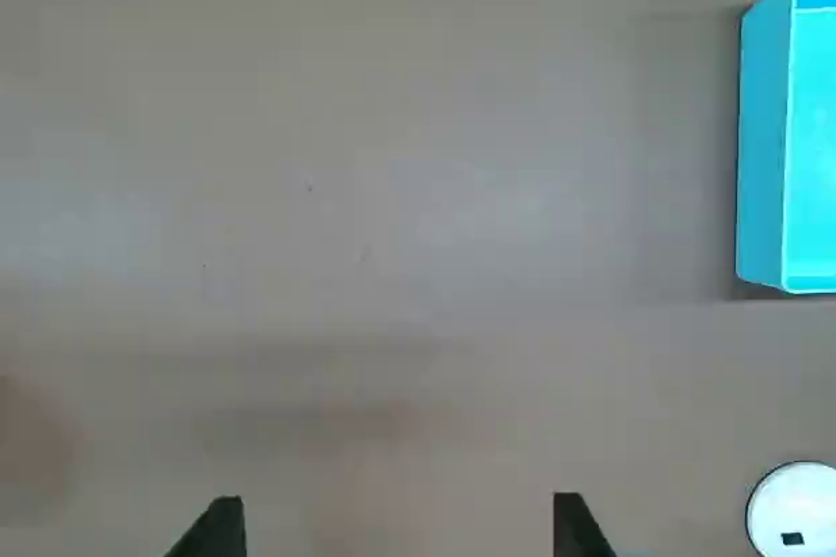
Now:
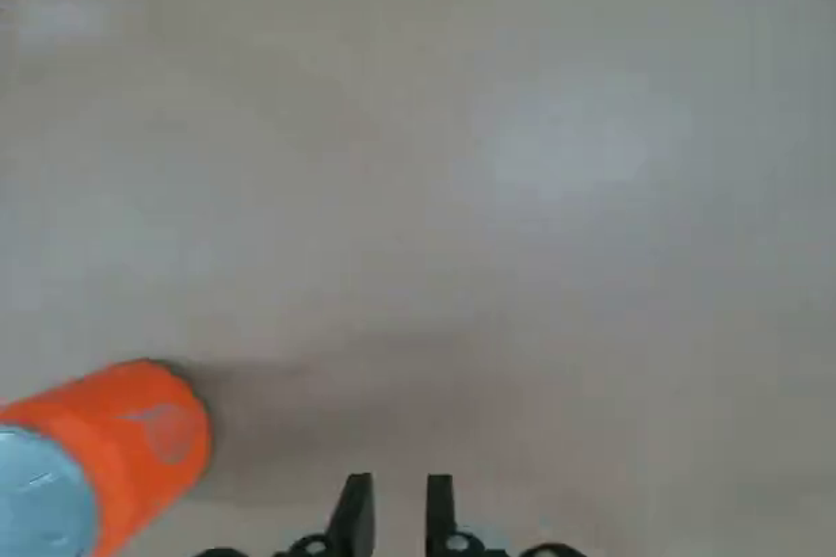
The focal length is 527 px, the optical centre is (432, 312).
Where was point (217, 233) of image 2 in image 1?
[5, 247]
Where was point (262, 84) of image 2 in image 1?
[71, 111]
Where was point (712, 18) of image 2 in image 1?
[501, 128]
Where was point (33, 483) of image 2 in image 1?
out of view
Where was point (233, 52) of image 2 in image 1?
[46, 74]
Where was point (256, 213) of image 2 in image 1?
[49, 234]
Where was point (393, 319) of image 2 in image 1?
[172, 359]
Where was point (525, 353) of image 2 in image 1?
[295, 411]
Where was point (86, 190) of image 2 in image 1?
out of view
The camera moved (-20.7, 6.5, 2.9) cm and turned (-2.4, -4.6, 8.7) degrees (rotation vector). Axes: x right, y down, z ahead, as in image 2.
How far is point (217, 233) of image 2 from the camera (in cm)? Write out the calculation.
Same point in image 1: (5, 247)
Lens distortion: small
Without the rotation = (5, 247) rotated by (2.4, 4.6, -8.7) degrees = (63, 288)
Shift in x = 63 - 217 = -154 px
Pixels from centre = 63 - 432 = -369 px
Depth = (focal length * move right - pixels from centre * move ahead) / shift = (527 * (-20.7) - (-369) * 2.9) / (-154) = (-10908.9 - (-1070.1)) / (-154) = -9838.8 / (-154) = 63.9 cm
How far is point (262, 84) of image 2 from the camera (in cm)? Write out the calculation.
Same point in image 1: (71, 111)
Lens distortion: small
Without the rotation = (71, 111) rotated by (2.4, 4.6, -8.7) degrees = (99, 149)
Shift in x = 99 - 262 = -163 px
Pixels from centre = 99 - 432 = -333 px
Depth = (focal length * move right - pixels from centre * move ahead) / shift = (527 * (-20.7) - (-333) * 2.9) / (-163) = (-10908.9 - (-965.7)) / (-163) = -9943.2 / (-163) = 61.0 cm
